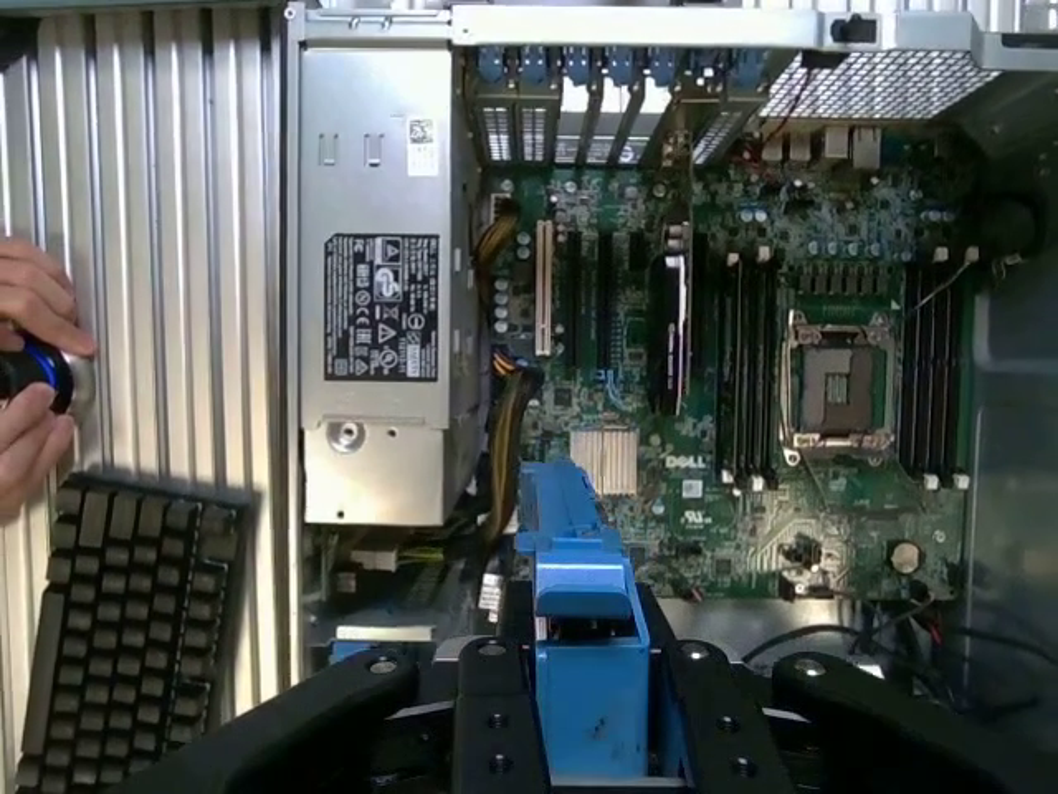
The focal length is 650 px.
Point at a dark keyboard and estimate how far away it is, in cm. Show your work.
Position in the image: (134, 629)
Edge pixels: (38, 632), (217, 657)
Span in the image = sqrt((217 - 38)**2 + (657 - 632)**2) = 181 px
True span ~ 12.0 cm
Depth = focal length * true span / span in the image = 650 * 12.0 / 181 = 43.1 cm
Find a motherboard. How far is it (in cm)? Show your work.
Position in the image: (781, 462)
Edge pixels: (730, 159), (733, 595)
Span in the image = sqrt((733 - 730)**2 + (595 - 159)**2) = 436 px
True span ~ 29.3 cm
Depth = focal length * true span / span in the image = 650 * 29.3 / 436 = 43.7 cm
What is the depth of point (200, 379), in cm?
46.1
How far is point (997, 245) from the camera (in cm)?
40.9
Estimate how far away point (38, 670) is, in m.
0.44
